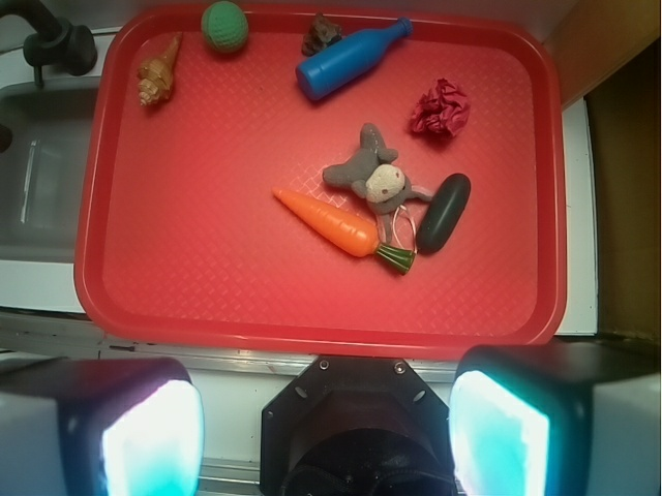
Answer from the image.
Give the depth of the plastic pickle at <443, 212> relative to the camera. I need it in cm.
27.3cm.
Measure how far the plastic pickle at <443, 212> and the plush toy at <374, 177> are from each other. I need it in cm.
6.4cm.
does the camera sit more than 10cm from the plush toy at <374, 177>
Yes.
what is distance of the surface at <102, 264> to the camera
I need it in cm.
29.3cm.
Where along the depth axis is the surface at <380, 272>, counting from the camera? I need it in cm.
28.8cm.
